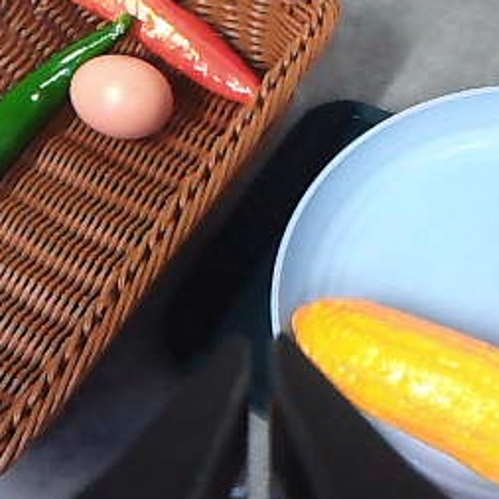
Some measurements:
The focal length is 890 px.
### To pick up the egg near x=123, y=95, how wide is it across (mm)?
54 mm

